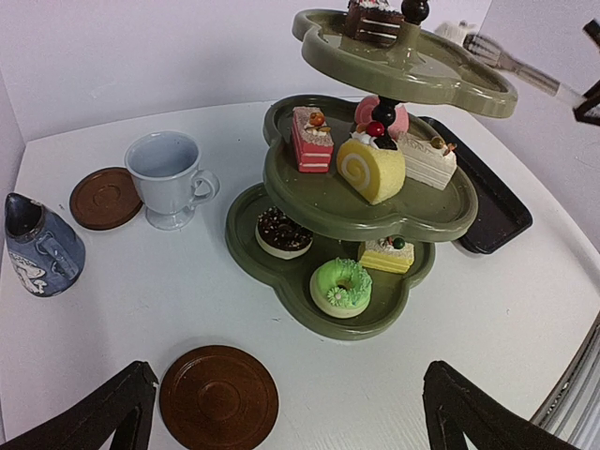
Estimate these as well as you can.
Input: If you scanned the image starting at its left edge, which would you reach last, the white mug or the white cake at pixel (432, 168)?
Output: the white cake
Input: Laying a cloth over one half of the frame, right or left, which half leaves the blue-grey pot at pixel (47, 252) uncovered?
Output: right
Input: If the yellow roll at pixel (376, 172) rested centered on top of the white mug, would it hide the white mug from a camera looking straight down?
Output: no
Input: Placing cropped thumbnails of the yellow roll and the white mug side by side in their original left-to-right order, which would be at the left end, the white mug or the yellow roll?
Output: the white mug
